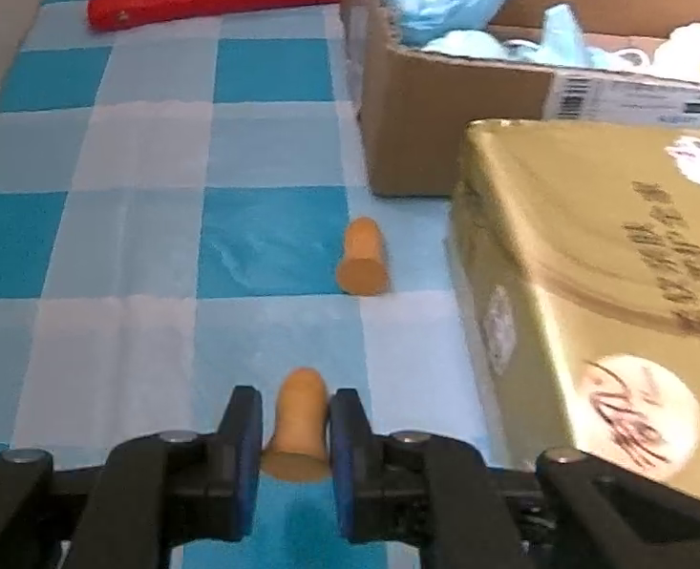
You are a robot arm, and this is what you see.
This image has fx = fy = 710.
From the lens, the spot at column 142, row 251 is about 0.251m away.
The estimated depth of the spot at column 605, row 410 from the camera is 0.147m.
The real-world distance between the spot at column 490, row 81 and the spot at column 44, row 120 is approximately 0.200m.
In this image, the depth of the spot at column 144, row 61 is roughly 0.333m.
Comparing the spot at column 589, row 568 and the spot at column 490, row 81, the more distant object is the spot at column 490, row 81.
